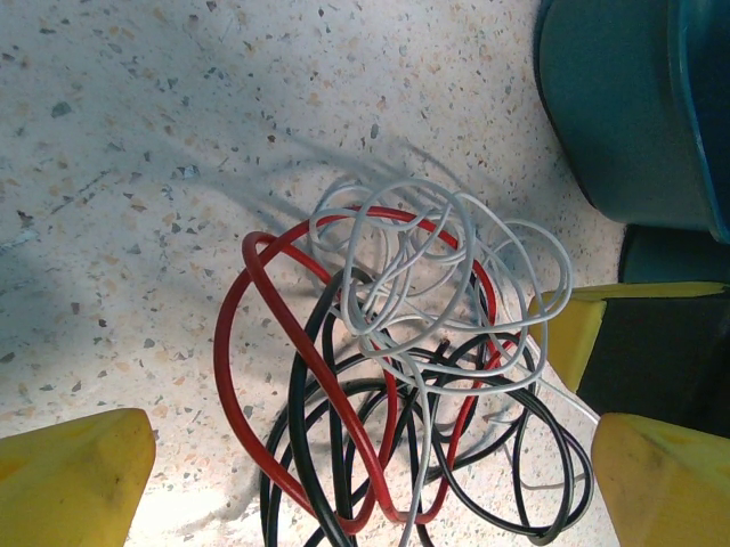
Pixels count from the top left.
Operator: Tell me the distance from the viewpoint to pixel (x=118, y=336).
A. 58 mm
B. 115 mm
C. 29 mm
D. 231 mm
Robot: B
Operator: From the camera's point of view, which is nearer: pixel (x=724, y=157) or pixel (x=343, y=112)?
A. pixel (x=343, y=112)
B. pixel (x=724, y=157)
Robot: A
Operator: Estimate the distance from the camera to pixel (x=598, y=87).
A. 387 mm
B. 786 mm
C. 190 mm
Robot: C
Operator: Tell me the distance between the camera and pixel (x=452, y=282).
A. 195 mm
B. 97 mm
Robot: A
